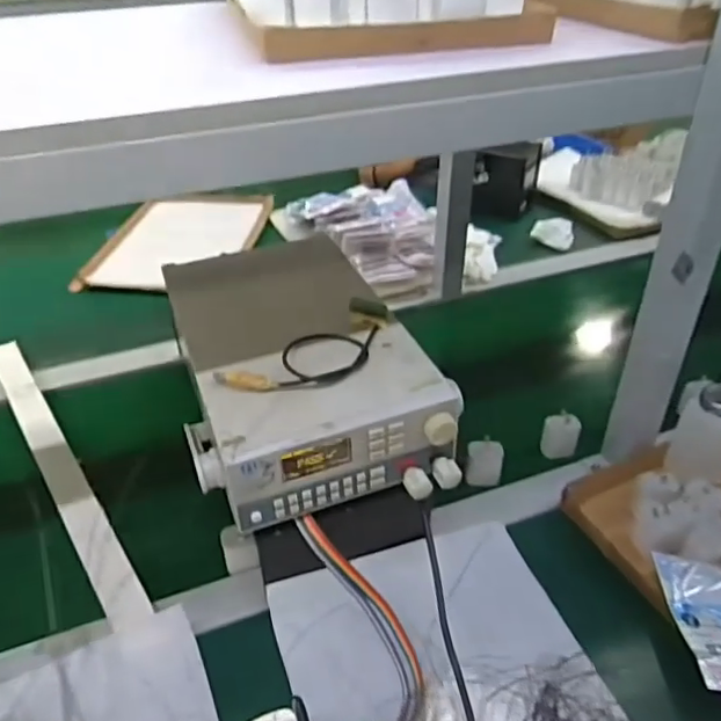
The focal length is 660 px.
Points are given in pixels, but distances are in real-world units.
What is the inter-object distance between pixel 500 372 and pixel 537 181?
0.55 metres

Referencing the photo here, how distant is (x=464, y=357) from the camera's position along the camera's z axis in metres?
1.08

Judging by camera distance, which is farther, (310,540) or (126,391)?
(126,391)

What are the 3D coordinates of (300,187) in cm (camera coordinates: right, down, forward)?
(-14.7, -42.6, 162.2)

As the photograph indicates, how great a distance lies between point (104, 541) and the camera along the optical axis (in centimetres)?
69.0

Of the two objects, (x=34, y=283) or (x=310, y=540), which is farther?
(x=34, y=283)

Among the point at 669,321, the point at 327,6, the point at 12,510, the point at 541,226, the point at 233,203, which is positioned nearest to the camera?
the point at 327,6

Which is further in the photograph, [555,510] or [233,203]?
[233,203]

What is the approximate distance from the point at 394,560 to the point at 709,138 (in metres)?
0.46

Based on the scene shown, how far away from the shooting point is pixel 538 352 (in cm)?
96.0

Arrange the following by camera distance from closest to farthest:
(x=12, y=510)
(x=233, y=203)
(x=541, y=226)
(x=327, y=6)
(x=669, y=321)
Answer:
(x=327, y=6)
(x=669, y=321)
(x=12, y=510)
(x=541, y=226)
(x=233, y=203)

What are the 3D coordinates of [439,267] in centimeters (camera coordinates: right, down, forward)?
(13.1, -15.4, 108.5)

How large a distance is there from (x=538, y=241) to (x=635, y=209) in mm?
212

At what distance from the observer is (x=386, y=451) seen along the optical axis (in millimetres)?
583

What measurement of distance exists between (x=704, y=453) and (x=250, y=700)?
0.54 meters

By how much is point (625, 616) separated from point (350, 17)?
606 mm

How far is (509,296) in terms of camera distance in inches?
38.92

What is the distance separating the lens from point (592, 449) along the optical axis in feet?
2.64

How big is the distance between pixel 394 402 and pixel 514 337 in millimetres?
459

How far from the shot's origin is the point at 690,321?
2.152 ft

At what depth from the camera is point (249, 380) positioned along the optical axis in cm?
59.5

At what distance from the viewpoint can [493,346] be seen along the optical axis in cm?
101.7

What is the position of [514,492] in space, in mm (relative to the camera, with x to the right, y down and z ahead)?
(169, 145, 725)
